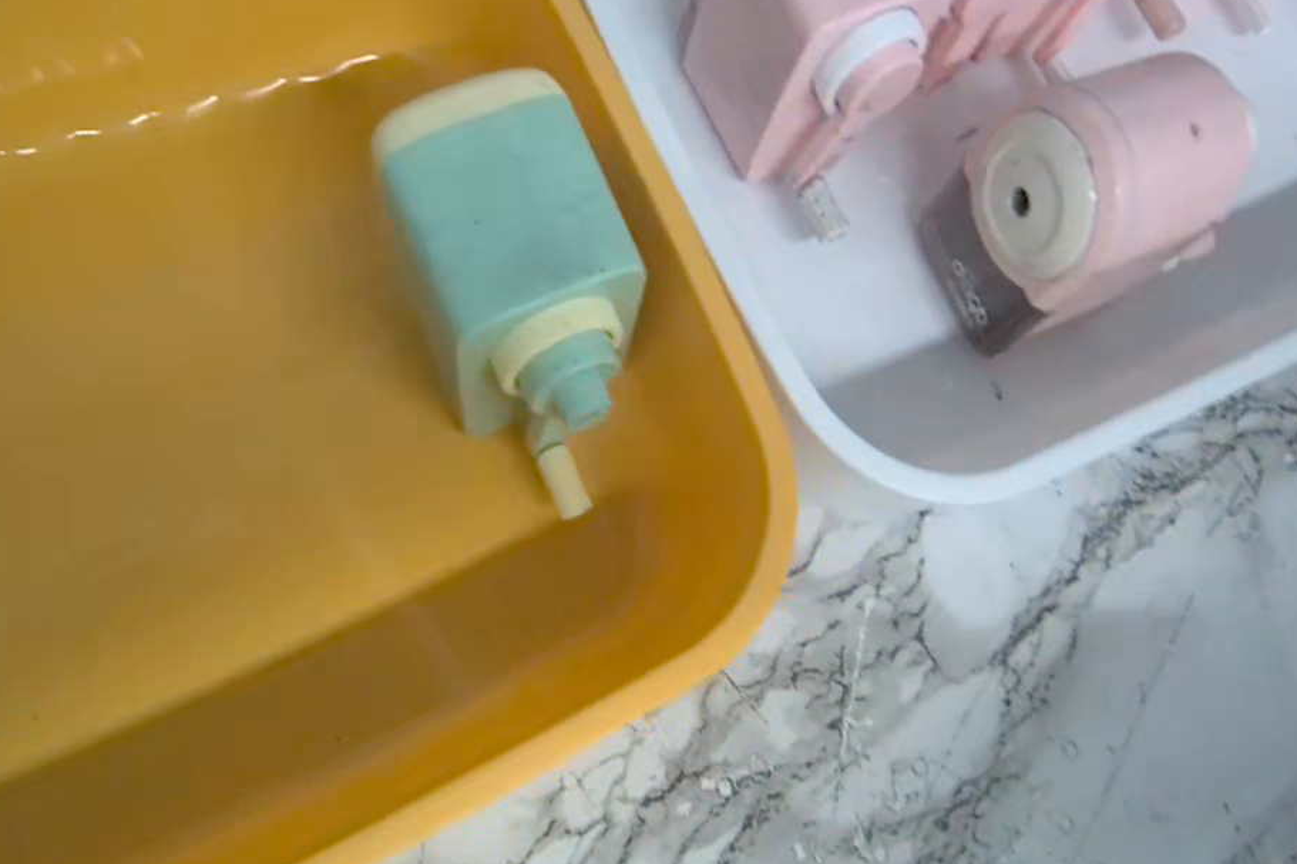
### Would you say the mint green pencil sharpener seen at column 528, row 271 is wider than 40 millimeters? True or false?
true

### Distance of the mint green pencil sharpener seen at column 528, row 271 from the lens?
About 23.1 centimeters from the camera.

